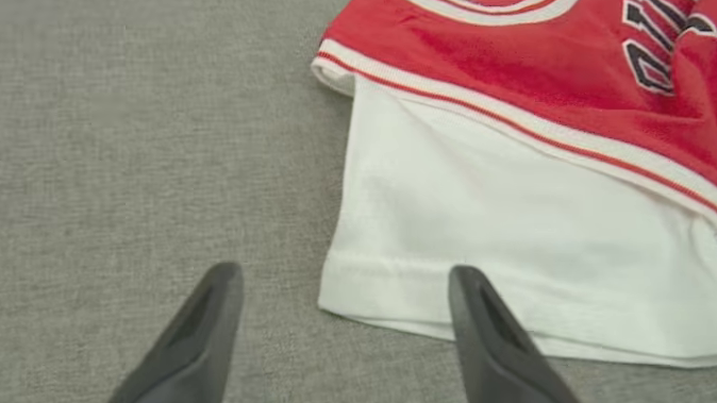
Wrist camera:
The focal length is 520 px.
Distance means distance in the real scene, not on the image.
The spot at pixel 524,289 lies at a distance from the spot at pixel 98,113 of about 15.8 cm.
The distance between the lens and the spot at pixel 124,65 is 20.7 cm.
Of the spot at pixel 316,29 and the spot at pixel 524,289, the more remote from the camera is the spot at pixel 316,29.
